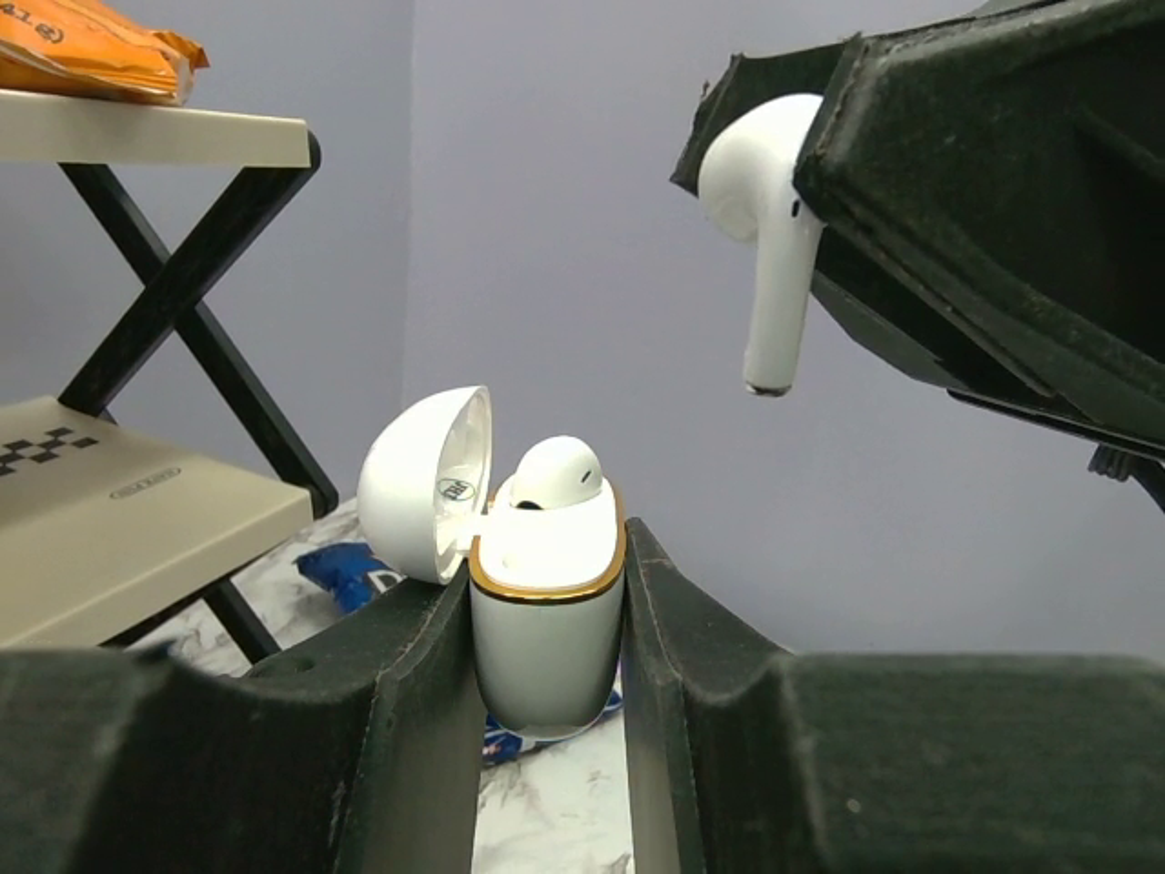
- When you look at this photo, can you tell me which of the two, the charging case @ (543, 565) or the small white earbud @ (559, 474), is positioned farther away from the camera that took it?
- The small white earbud.
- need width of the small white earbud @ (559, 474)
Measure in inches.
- About 0.6 in.
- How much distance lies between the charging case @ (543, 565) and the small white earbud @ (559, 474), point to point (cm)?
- About 2.4 cm.
